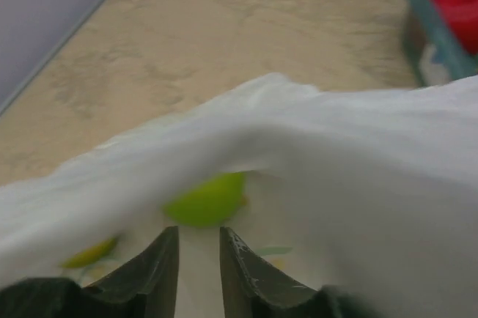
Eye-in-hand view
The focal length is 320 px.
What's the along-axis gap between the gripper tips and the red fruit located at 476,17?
0.204 m
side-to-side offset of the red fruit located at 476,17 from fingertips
0.238 m right
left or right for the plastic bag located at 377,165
right
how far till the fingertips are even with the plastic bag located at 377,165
0.081 m
